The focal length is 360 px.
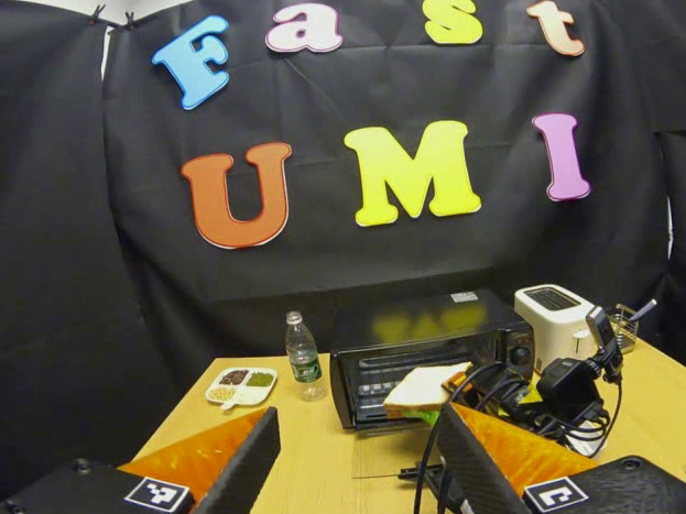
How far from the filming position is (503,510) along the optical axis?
64 millimetres

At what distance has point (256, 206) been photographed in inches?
34.40

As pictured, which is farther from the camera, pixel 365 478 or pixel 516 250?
pixel 516 250

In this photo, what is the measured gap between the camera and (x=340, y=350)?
0.508 m

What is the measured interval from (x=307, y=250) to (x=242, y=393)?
42.6cm

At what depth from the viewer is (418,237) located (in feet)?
2.863

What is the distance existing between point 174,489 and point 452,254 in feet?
2.875

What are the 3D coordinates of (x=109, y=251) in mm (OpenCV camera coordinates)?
(-642, -20, 811)

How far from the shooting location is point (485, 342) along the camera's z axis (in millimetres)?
488

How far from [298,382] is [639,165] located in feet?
3.853

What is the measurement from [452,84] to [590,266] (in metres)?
0.719

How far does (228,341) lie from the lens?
95.5 centimetres

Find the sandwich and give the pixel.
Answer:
[423, 391]

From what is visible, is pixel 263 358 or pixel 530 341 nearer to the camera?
pixel 530 341

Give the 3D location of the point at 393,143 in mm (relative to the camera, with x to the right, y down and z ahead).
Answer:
(124, -324, 834)

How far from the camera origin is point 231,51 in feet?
2.581

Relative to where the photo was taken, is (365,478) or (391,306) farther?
(391,306)

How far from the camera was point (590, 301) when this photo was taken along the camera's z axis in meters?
0.869
